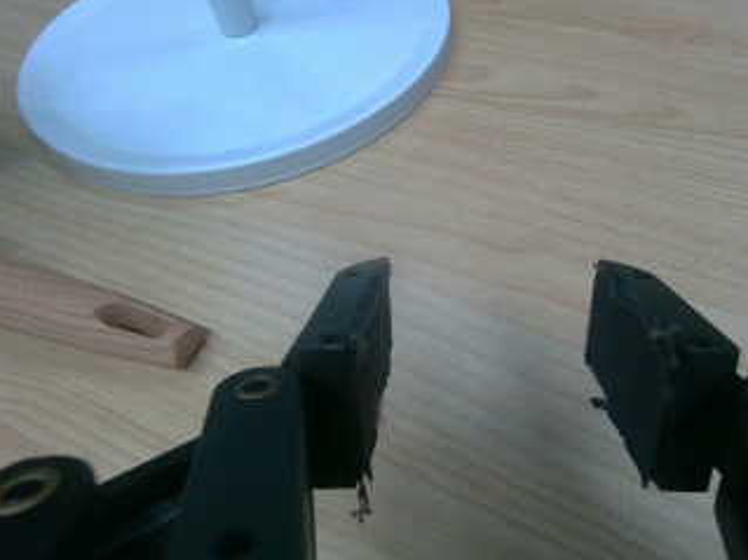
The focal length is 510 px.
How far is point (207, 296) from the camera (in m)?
0.177
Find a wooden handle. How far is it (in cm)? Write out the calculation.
Location: (22, 296)
Opposite edges: (60, 340), (77, 282)
Size in pixels = √((77 - 60)² + (340 - 282)²) = 60 px
Actual size ≈ 1.9 cm
Distance from the camera = focal length · actual size / size in pixels = 510 · 1.9 / 60 = 16.1 cm
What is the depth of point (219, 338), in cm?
16.8
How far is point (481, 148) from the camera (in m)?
0.211
